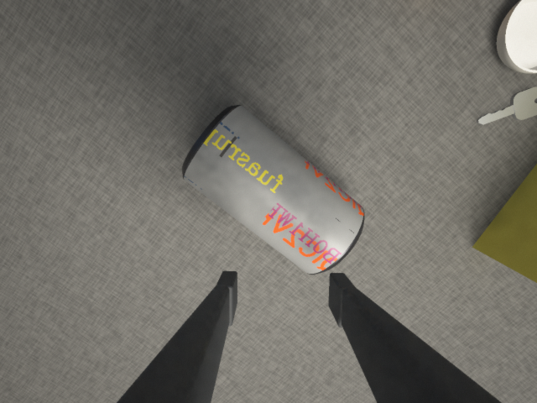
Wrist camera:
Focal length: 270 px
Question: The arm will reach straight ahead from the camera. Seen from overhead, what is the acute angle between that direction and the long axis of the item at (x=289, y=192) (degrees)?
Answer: 56°

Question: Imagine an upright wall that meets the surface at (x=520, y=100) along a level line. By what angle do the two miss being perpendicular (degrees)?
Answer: 0°

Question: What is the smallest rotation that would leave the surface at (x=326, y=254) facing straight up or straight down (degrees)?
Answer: 10°

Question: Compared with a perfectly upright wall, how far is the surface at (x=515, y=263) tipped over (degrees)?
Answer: 0°

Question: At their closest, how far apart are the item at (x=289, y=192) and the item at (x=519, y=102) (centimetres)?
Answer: 11.9 cm

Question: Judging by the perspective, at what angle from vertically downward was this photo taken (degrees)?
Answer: 14°

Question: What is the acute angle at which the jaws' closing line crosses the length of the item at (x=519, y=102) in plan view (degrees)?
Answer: 22°

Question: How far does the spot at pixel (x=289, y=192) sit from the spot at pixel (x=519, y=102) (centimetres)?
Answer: 20.2 cm

